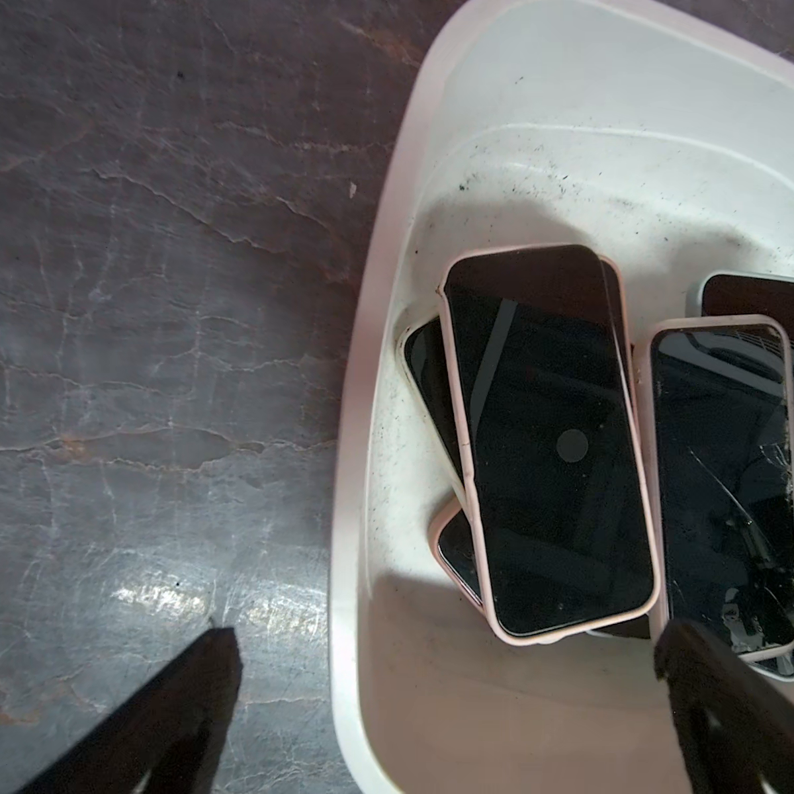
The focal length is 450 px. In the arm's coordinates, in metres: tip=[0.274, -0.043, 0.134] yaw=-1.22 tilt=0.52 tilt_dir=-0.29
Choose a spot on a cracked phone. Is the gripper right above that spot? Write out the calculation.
Cracked phone: pixel (729, 495)
Spot straight below the gripper: (370, 496)
Error right in the picture ≈ 0.162 m
Error up in the picture ≈ -0.001 m
Picture right, in the arm's axes = (cos(yaw), sin(yaw)) = (cos(-1.22), sin(-1.22)) = (0.344, -0.939)
Picture up, in the arm's axes = (-sin(yaw), cos(yaw)) = (0.939, 0.344)
Move = error right × picture right + error up × picture up = 0.162 × (0.344, -0.939) + (-0.001) × (0.939, 0.344) = (0.055, -0.152) m
Goal = tip + move = (0.274, -0.043) + (0.055, -0.152) = (0.329, -0.195) m
Distance to move = √(0.055² + (-0.152)²) = 0.162 m
Lined up (within 0.02 m)? 0.162 ≥ 0.02, so no
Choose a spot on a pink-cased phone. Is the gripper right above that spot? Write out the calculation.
Pink-cased phone: pixel (550, 441)
Spot straight below the gripper: (370, 496)
Error right in the picture ≈ 0.068 m
Error up in the picture ≈ 0.027 m
Picture right, in the arm's axes = (cos(yaw), sin(yaw)) = (cos(-1.22), sin(-1.22)) = (0.344, -0.939)
Picture up, in the arm's axes = (-sin(yaw), cos(yaw)) = (0.939, 0.344)
Move = error right × picture right + error up × picture up = 0.068 × (0.344, -0.939) + 0.027 × (0.939, 0.344) = (0.049, -0.055) m
Goal = tip + move = (0.274, -0.043) + (0.049, -0.055) = (0.323, -0.098) m
Distance to move = √(0.049² + (-0.055)²) = 0.074 m
Lined up (within 0.02 m)? 0.074 ≥ 0.02, so no
